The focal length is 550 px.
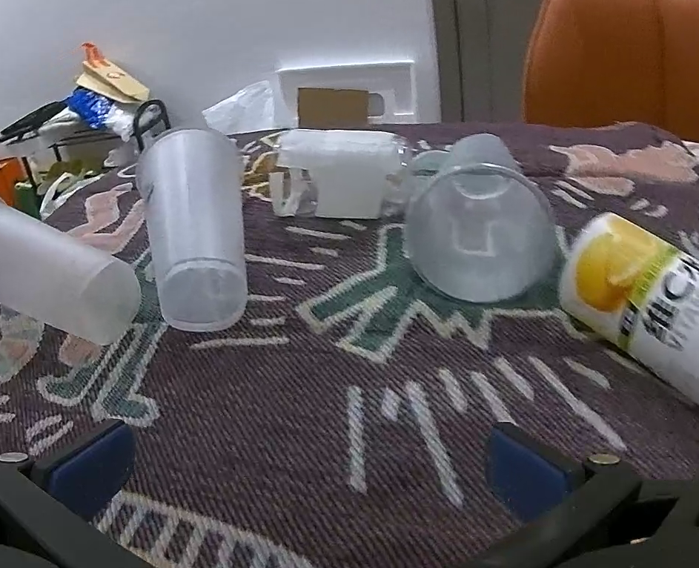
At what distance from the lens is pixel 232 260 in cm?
30.8

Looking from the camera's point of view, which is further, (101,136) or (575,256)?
(101,136)

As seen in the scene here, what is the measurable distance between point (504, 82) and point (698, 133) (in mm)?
989

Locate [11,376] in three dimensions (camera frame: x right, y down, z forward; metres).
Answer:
(-0.215, 0.059, 0.303)

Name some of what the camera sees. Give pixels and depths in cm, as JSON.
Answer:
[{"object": "patterned tablecloth", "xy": [289, 397], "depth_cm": 27.5}, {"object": "lemon bottle", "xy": [674, 315], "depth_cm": 22.0}]

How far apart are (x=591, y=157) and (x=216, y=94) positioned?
161.5 centimetres

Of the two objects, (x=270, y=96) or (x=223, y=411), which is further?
(x=270, y=96)

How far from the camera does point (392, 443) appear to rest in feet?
0.799

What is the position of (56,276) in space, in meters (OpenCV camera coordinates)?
(-0.182, -0.006, 0.310)

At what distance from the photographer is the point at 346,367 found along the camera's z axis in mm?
287

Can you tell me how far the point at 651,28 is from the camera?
67.0 centimetres

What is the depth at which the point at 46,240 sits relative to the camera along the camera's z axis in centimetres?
32.5

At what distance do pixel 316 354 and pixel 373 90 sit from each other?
1.536 m

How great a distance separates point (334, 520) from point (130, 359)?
0.166 meters

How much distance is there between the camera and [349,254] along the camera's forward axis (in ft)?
1.242

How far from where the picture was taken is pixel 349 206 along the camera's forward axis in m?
0.406

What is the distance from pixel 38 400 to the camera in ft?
0.938

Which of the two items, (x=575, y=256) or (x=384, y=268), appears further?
(x=384, y=268)
